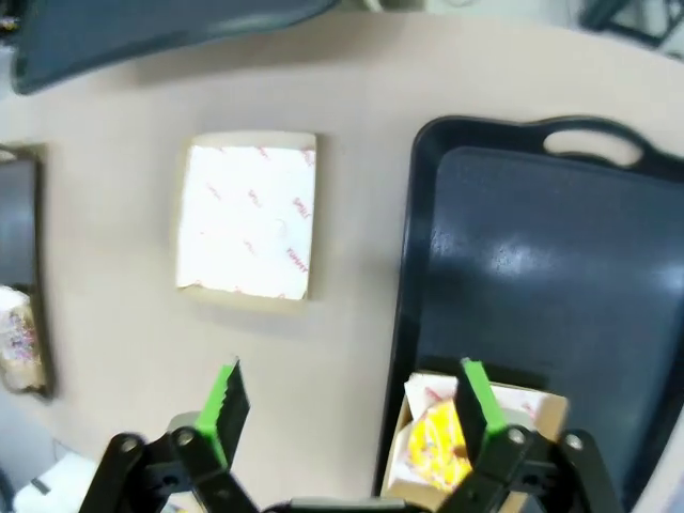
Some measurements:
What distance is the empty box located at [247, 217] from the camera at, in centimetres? approximately 33.7 cm
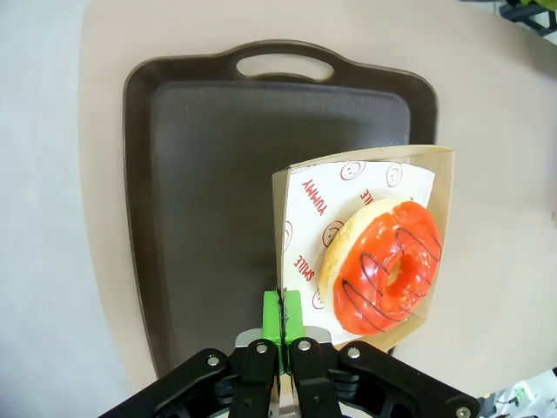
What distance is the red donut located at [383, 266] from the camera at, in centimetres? approximately 16.6 cm
